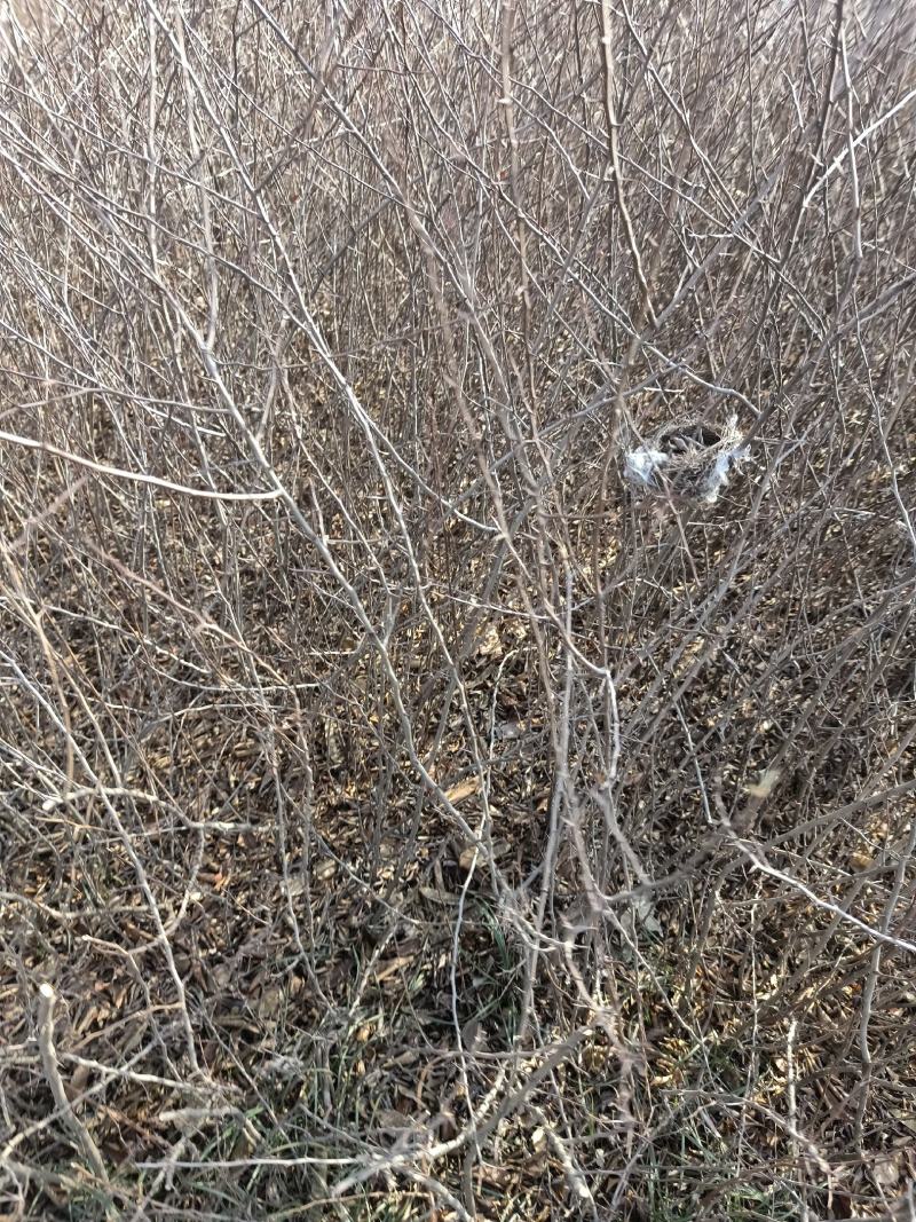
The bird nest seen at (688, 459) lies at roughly 98cm from the camera.
